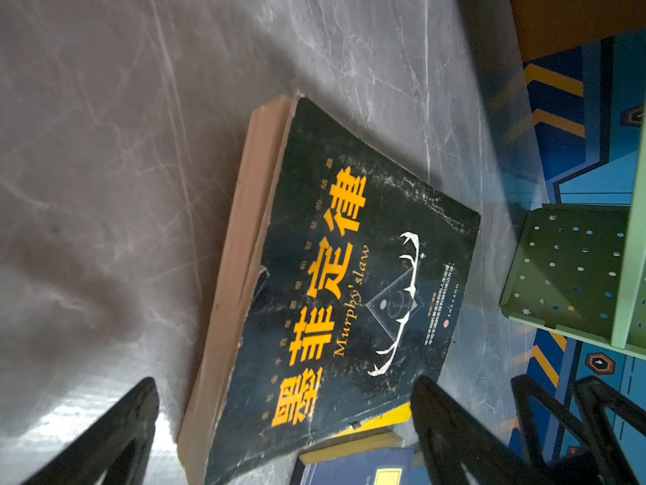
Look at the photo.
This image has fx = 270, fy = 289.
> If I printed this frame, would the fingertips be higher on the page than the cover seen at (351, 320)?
No.
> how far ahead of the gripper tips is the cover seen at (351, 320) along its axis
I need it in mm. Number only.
55
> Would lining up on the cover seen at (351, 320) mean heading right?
Yes.
